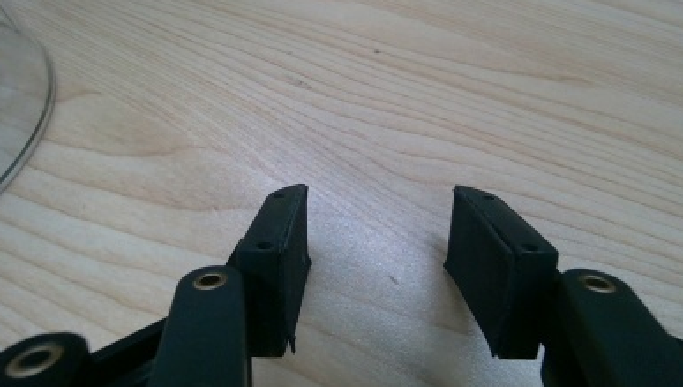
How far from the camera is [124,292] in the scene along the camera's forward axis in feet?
0.354

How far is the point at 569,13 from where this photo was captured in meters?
0.166

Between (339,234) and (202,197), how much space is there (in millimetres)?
46

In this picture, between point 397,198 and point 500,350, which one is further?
point 397,198

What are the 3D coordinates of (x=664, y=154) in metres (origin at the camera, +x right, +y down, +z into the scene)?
(0.109, -0.013, 0.127)

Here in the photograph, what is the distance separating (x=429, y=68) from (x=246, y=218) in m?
0.092

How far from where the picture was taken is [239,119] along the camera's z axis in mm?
139

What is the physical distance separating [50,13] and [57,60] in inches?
1.38

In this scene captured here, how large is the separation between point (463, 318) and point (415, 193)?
40mm

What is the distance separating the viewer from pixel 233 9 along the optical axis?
0.565 feet

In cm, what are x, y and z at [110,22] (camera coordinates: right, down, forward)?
(-10.3, -7.6, 17.0)

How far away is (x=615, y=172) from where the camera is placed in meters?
0.124

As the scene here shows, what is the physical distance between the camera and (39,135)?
0.452ft

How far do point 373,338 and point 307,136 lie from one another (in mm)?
70

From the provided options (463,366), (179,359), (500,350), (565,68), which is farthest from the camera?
(565,68)

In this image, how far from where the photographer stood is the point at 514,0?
0.561ft

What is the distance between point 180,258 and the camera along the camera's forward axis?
0.113 meters

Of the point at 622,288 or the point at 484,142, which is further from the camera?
the point at 484,142

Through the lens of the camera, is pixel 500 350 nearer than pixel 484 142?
Yes

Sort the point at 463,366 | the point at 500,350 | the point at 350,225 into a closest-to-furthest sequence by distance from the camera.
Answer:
the point at 500,350 → the point at 463,366 → the point at 350,225

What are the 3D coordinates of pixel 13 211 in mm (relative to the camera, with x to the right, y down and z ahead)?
(-104, 6, 122)

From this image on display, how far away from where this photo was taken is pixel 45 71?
15.4cm

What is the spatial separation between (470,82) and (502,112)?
18 millimetres
